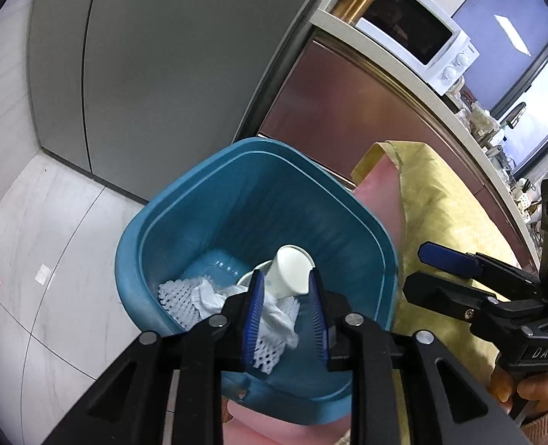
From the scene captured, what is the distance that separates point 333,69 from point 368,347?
522 mm

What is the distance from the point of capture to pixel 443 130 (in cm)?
46.0

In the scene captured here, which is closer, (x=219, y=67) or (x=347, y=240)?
(x=347, y=240)

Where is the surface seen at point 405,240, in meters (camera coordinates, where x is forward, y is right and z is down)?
(0.231, 0.146, 0.021)

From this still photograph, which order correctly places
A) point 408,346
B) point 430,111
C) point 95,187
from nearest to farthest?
point 408,346, point 430,111, point 95,187

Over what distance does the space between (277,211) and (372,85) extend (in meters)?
0.41

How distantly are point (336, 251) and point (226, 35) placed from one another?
40.0 cm

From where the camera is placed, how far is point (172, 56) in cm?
34.7

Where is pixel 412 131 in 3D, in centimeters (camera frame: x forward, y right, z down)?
(48.6, 34.9, -23.0)

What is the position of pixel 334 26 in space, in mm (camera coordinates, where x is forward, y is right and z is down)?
(335, 114, -391)

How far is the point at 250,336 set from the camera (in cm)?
7.9

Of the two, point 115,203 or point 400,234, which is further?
point 115,203

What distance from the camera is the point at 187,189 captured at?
0.492 ft

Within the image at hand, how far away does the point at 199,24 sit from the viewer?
294 mm

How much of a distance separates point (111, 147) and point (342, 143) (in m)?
0.67

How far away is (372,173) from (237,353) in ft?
1.41

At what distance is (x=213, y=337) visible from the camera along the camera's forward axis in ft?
0.23

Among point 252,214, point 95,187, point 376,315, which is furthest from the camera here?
point 95,187

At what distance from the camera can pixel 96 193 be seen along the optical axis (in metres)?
0.72

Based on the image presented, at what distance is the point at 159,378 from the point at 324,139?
59.4 centimetres

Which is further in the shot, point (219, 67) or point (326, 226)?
point (219, 67)

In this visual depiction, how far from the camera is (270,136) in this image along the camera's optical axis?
0.58 metres

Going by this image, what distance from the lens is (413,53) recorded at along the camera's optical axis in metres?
0.46
